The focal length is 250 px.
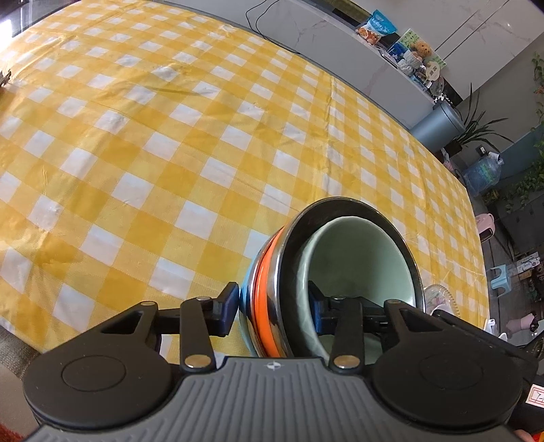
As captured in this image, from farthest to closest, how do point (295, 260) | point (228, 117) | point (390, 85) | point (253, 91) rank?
1. point (390, 85)
2. point (253, 91)
3. point (228, 117)
4. point (295, 260)

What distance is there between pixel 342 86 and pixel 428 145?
4.475ft

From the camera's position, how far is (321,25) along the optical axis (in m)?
1.14

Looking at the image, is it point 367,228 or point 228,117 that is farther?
point 228,117

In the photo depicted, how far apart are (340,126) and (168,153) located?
0.27 m

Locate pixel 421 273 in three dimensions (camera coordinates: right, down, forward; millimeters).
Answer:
(212, 66, 313)

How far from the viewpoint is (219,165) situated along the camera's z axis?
23.7 centimetres

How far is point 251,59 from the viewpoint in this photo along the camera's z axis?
0.34m

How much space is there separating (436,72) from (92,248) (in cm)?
204.6

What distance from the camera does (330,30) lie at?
1.15m

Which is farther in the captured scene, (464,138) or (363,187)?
(464,138)

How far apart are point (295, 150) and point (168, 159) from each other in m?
0.15

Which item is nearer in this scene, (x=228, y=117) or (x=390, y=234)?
(x=390, y=234)

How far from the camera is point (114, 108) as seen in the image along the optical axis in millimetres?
207

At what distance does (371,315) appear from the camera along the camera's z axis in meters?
0.09

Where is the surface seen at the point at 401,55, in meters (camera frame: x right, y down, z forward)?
(0.892, -1.185, 1.283)

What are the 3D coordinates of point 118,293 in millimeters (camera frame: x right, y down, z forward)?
(-110, 48, 154)

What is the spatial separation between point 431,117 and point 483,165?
3.087 feet

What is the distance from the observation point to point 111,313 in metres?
0.14

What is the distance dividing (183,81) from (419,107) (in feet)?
5.70

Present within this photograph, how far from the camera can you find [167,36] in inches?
11.43

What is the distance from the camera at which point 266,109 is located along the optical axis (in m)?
0.30

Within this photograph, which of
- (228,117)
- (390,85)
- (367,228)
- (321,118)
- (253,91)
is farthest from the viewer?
(390,85)
